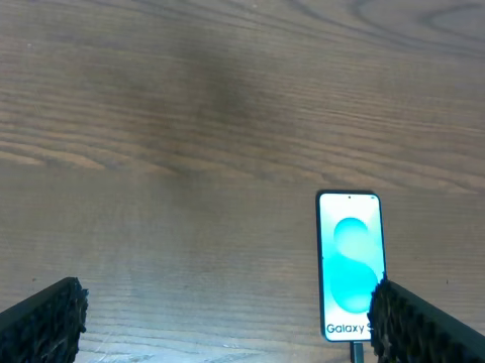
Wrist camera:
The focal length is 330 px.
From the end effector fingertips to the phone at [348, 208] it is 30.2 cm.
